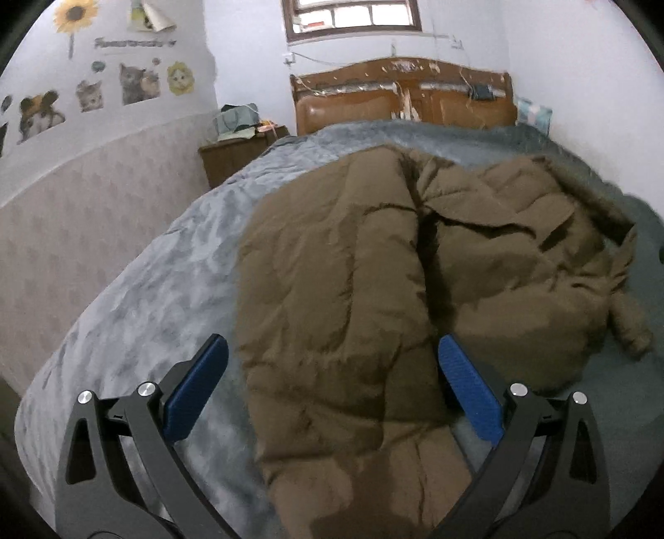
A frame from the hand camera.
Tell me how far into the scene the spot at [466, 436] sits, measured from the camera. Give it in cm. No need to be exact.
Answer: Approximately 17 centimeters.
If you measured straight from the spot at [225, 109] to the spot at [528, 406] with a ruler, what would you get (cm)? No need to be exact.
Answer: Approximately 266 centimeters.
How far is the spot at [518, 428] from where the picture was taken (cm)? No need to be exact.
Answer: Approximately 5 centimeters.
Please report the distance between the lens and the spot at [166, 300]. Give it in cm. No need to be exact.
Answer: Approximately 37 centimeters.
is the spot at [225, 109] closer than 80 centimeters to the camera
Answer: No.
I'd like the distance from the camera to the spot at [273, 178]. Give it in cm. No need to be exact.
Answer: Approximately 84 centimeters.
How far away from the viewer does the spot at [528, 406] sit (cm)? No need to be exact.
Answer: Approximately 6 centimeters.
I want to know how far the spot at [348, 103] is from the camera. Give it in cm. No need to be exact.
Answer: Approximately 177 centimeters.
